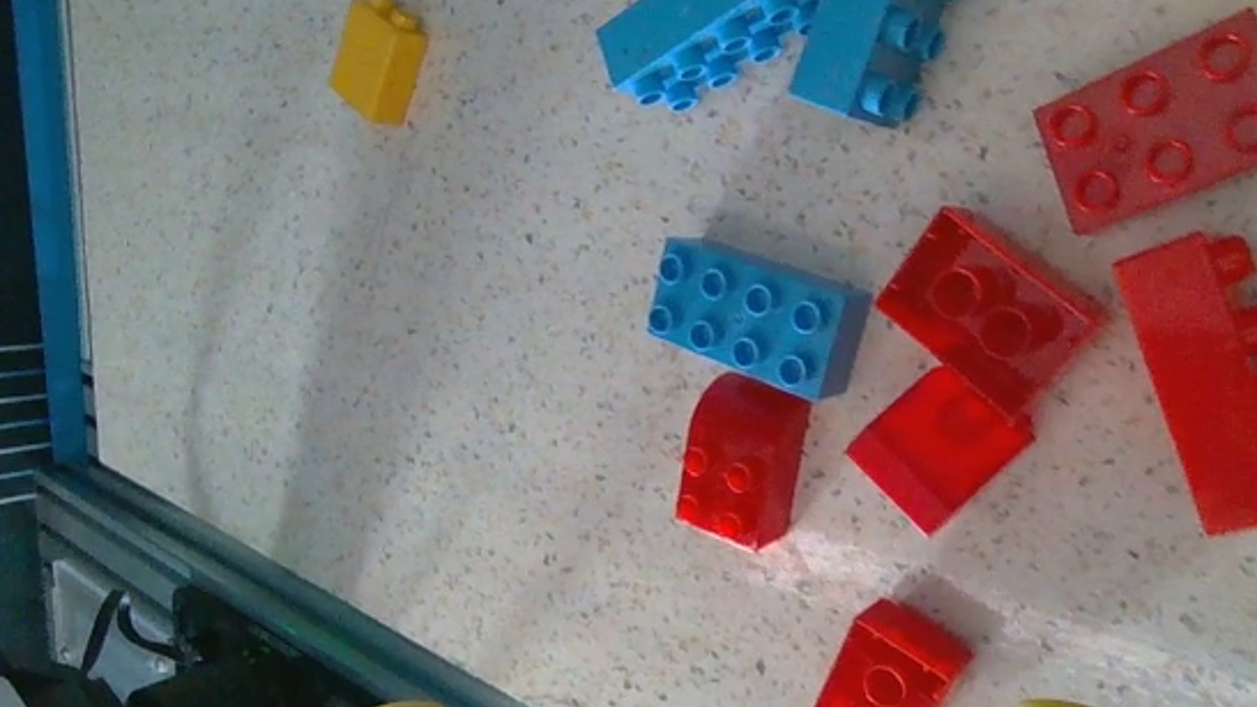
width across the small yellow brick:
3 cm
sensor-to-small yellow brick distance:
35 cm
